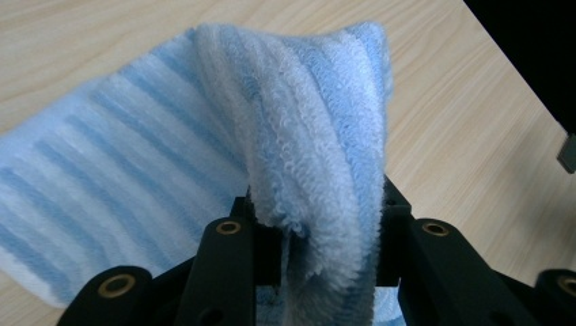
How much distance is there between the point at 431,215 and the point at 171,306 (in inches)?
8.00

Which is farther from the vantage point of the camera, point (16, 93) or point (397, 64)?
point (397, 64)

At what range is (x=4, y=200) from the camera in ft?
0.438

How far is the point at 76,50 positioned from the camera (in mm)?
160

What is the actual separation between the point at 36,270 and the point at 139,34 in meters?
0.135

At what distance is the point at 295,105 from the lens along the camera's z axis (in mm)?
78

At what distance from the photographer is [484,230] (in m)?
0.231

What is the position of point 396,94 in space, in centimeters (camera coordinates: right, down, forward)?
(8.7, -5.6, 23.8)

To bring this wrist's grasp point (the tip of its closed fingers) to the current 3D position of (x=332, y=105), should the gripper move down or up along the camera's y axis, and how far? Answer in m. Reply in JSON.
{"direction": "up", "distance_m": 0.023}

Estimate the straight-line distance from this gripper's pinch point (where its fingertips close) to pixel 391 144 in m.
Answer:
0.131

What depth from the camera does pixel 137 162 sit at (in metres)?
0.157

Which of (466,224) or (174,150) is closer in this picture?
(174,150)

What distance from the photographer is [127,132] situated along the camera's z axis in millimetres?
159

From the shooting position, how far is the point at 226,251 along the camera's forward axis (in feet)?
0.214

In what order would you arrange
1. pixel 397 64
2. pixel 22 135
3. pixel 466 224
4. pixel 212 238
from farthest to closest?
pixel 397 64 > pixel 466 224 > pixel 22 135 > pixel 212 238

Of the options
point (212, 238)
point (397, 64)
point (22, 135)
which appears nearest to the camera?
point (212, 238)

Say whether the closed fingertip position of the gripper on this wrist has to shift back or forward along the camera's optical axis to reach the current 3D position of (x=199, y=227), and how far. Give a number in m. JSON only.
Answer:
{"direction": "forward", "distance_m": 0.045}

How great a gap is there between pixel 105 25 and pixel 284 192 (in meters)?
0.167

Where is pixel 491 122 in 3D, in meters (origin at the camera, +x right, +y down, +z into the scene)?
(0.186, -0.037, 0.268)

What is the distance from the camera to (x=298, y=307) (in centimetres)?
7.6

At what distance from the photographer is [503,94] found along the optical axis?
0.936 feet

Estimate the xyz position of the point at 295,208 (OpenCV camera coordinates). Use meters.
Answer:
(0.002, 0.011, 0.074)

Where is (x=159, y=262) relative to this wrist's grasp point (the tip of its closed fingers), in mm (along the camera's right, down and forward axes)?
(-75, 43, 35)

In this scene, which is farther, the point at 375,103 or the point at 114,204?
the point at 114,204

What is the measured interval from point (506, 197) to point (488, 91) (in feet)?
0.335

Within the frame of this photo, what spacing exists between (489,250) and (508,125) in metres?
0.125

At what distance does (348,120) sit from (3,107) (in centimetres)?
16.7
